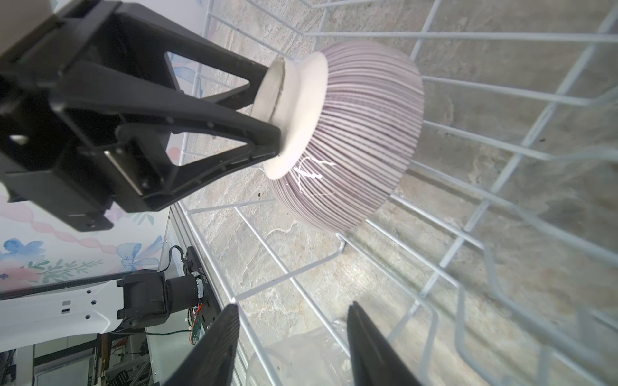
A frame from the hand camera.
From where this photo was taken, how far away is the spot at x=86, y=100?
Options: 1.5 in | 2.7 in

2.7 in

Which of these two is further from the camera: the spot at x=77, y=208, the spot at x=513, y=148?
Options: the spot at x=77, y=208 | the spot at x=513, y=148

the spot at x=513, y=148

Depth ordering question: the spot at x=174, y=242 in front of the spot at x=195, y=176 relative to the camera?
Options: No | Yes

No

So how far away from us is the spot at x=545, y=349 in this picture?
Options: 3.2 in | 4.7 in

4.7 in

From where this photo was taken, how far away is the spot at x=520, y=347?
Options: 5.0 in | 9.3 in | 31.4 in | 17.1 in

5.0 in

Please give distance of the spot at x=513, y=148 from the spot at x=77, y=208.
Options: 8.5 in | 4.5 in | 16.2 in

8.5 in

